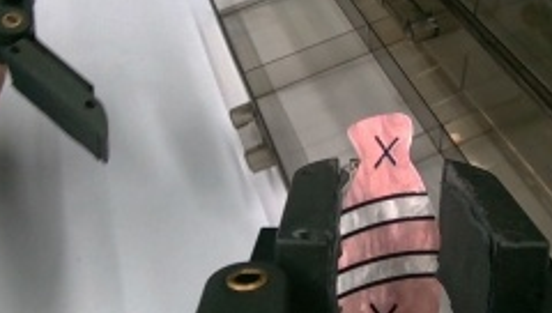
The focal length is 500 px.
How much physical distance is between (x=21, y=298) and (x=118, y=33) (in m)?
0.16

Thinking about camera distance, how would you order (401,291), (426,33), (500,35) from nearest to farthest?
1. (401,291)
2. (500,35)
3. (426,33)

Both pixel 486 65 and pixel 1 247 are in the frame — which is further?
pixel 1 247

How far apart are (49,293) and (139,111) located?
9.6 cm

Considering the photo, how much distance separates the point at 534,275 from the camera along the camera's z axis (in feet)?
0.21

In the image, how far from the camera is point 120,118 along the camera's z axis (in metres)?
0.26

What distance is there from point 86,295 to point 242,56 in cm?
13.9

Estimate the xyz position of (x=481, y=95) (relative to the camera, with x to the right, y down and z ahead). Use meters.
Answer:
(0.073, -0.022, 0.169)

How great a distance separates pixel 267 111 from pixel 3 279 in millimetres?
133

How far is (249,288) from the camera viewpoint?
0.213 feet

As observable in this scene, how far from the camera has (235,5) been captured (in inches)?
11.56

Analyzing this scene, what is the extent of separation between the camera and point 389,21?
22.8 cm

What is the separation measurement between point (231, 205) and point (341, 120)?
0.210ft

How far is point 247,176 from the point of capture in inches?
8.90

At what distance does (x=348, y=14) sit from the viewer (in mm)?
270

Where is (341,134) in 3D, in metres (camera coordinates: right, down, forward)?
(0.031, -0.010, 0.228)

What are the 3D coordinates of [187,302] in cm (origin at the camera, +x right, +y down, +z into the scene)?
(-3.3, 5.6, 19.6)

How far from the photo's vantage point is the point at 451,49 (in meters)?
0.18

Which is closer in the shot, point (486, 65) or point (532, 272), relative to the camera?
point (532, 272)

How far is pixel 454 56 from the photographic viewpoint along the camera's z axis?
178 mm

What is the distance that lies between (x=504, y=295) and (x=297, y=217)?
0.03 metres

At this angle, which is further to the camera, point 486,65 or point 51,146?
point 51,146

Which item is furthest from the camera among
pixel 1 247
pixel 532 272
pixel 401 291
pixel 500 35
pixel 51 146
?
pixel 51 146
